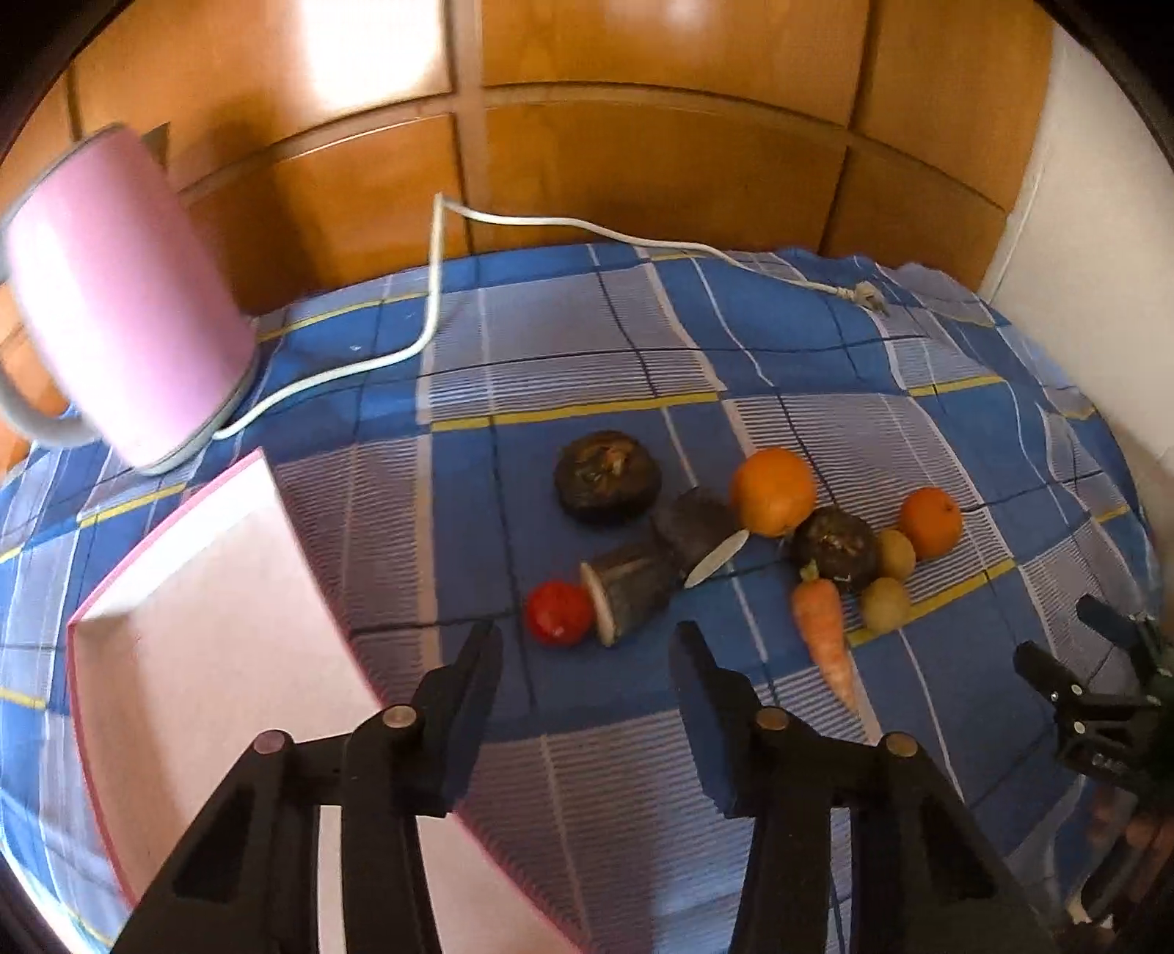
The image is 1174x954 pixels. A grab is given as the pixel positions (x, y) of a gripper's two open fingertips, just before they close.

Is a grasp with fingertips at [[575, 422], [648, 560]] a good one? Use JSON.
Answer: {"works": false, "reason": "blocked"}

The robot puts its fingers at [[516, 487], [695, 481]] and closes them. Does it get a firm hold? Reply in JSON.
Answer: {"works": true}

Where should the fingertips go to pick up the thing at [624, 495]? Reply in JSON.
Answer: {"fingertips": [[517, 479], [696, 484]]}

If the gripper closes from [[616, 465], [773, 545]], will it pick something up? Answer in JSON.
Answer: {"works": false, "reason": "slips"}

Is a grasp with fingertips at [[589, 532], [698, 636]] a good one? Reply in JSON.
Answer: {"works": true}

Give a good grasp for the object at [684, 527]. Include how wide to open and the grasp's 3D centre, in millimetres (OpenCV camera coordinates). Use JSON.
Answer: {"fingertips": [[605, 540], [681, 635]], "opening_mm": 51, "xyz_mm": [23, 30, 178]}

